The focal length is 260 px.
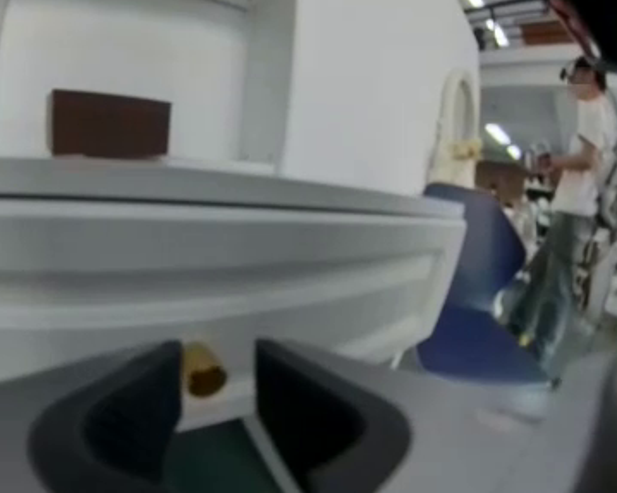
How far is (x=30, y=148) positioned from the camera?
0.334 metres

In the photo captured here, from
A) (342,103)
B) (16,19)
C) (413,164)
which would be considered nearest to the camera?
(16,19)

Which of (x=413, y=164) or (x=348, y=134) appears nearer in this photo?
(x=348, y=134)

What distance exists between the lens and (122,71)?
1.388 ft

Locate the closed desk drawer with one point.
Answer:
(95, 282)

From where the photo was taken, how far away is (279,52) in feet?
1.654

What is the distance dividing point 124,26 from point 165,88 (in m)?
0.199

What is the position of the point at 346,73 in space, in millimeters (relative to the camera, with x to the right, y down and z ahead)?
(176, -629, 871)

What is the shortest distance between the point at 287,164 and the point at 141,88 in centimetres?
41.5

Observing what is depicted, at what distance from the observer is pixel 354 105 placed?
942mm

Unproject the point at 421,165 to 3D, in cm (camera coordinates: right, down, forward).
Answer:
(62.5, -41.3, 139.2)

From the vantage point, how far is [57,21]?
27.1 centimetres

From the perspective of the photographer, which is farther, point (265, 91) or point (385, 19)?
point (385, 19)

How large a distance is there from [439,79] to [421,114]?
1.053 feet

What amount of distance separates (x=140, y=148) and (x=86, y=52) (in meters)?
0.381

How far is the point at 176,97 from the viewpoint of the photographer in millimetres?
531

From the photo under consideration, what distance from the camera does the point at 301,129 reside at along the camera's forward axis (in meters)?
0.813

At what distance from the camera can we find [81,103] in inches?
8.74
